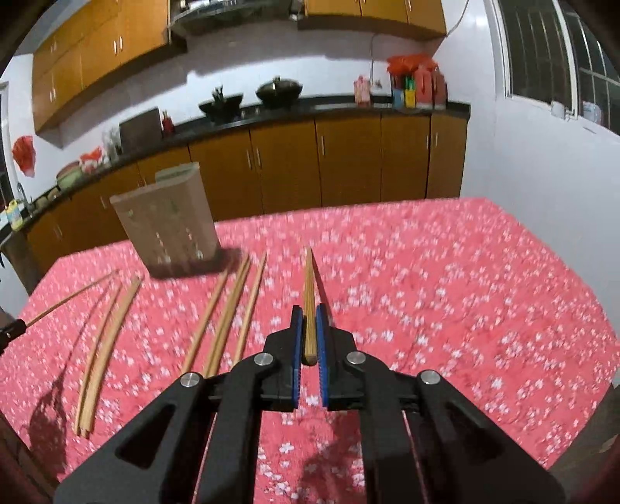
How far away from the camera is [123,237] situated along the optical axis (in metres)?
1.41

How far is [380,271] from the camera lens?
29.9cm

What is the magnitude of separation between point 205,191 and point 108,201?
0.79 meters

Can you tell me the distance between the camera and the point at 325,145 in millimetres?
1340

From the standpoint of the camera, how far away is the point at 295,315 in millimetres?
112

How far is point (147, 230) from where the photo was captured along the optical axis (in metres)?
0.28

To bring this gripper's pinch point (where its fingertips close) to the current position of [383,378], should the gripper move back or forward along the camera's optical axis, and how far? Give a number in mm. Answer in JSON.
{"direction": "back", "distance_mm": 61}

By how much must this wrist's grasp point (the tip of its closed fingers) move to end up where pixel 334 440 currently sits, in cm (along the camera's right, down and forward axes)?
(1.8, 11.0, 1.3)

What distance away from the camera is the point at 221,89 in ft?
3.95

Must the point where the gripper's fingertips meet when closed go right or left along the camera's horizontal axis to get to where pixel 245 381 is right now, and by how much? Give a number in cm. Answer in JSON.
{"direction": "left", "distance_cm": 2.1}

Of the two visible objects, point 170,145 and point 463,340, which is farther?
point 170,145

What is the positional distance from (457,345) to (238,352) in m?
0.22

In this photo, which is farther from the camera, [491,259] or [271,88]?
[271,88]

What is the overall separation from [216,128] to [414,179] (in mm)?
1356

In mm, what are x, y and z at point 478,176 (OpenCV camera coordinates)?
(1265, -562, 1400)

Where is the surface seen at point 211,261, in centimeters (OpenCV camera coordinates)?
(-14.0, 1.3, 32.1)

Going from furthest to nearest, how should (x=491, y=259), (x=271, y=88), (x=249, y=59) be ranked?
(x=249, y=59), (x=271, y=88), (x=491, y=259)

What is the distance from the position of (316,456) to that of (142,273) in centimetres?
37.6

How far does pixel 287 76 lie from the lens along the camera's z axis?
4.898 feet

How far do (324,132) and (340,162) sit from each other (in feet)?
0.72

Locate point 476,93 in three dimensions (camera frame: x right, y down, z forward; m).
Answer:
(1.196, -1.136, 1.104)

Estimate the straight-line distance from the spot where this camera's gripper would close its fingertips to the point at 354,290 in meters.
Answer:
0.16

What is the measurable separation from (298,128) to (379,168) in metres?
0.59

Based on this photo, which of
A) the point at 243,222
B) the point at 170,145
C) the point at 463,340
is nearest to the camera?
the point at 463,340

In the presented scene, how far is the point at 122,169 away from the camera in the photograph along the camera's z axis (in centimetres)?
114.4

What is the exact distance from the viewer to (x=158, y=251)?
29.8 cm

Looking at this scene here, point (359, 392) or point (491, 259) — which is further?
point (491, 259)
